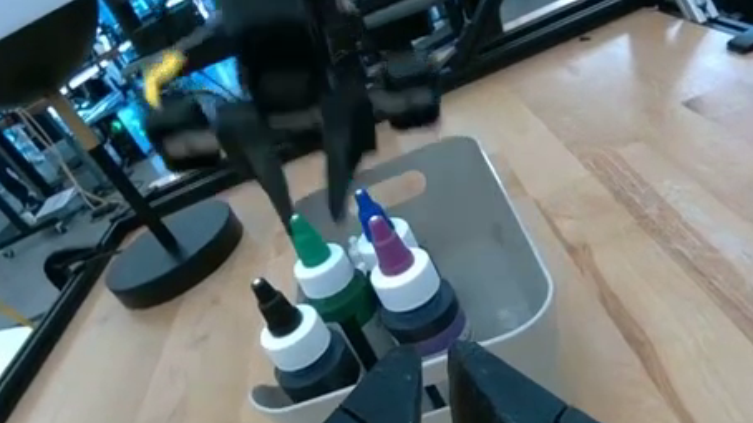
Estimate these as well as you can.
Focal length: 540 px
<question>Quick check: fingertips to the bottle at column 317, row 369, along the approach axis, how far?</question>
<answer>11.0 centimetres forward.</answer>
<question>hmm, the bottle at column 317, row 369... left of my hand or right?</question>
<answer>The answer is left.</answer>
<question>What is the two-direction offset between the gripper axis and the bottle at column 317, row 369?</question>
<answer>Go 3.8 centimetres left and 7.0 centimetres down.</answer>
